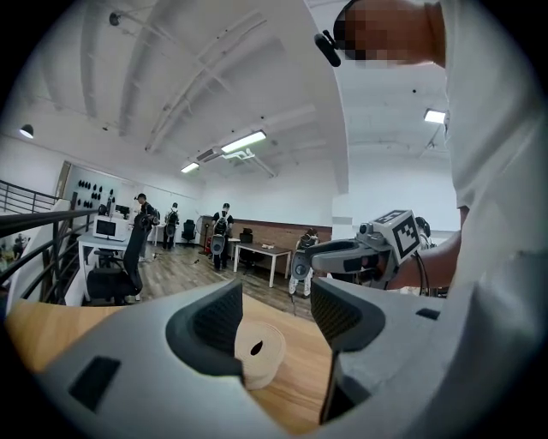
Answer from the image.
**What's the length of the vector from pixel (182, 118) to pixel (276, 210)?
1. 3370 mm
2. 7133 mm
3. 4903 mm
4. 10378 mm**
1

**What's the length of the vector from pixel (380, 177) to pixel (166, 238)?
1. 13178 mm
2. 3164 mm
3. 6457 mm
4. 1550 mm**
3

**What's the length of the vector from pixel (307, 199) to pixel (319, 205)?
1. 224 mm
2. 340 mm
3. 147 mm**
2

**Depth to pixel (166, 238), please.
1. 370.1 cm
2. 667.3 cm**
1

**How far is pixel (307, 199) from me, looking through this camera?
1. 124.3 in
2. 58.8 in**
1

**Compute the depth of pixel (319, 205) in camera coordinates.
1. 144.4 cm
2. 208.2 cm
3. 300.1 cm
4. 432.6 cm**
3

